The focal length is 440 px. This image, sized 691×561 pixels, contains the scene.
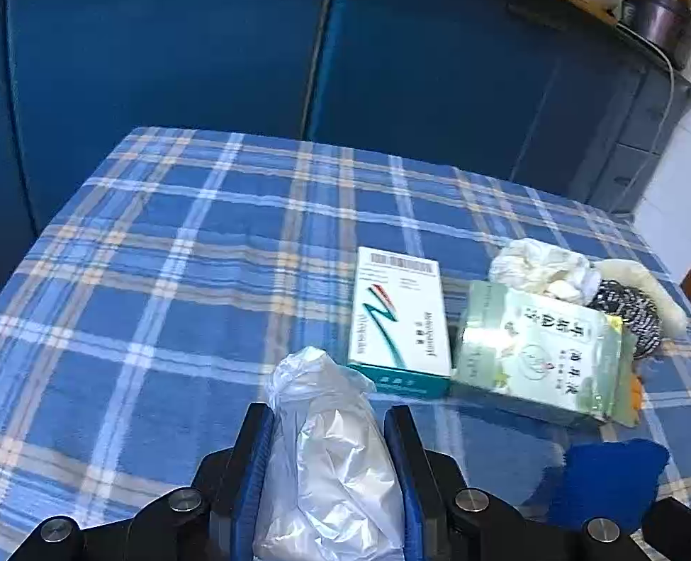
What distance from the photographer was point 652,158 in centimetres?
109.0

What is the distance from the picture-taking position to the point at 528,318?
20.3cm

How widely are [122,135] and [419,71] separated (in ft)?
1.361

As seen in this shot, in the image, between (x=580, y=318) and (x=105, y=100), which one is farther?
(x=105, y=100)

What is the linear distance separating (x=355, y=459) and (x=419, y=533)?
0.073 feet

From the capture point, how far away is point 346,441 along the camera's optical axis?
0.297ft

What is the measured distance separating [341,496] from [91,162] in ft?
1.722

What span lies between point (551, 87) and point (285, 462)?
2.775ft

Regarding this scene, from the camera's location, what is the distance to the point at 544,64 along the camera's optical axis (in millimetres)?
667

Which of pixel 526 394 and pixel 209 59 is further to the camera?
pixel 209 59

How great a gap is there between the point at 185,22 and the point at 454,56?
0.391 metres

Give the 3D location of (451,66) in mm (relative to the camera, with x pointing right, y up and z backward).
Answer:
(162, 328, -599)

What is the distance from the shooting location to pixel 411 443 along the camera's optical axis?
0.097 m

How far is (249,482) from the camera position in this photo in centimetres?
8.4

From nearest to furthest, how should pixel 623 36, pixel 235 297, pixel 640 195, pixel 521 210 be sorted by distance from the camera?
pixel 235 297
pixel 521 210
pixel 623 36
pixel 640 195

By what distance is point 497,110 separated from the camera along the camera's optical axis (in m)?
0.702

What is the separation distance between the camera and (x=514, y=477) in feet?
0.593

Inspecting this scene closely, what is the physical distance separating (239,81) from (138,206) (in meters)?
0.280

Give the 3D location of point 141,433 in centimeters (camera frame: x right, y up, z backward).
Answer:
(-8.7, -6.4, -16.3)

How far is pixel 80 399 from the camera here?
0.547 ft

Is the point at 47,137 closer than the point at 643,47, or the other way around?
the point at 47,137

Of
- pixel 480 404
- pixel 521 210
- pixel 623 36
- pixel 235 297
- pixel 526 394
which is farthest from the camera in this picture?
pixel 623 36

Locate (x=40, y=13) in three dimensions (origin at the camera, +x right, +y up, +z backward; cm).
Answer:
(-31.5, 28.8, -31.1)
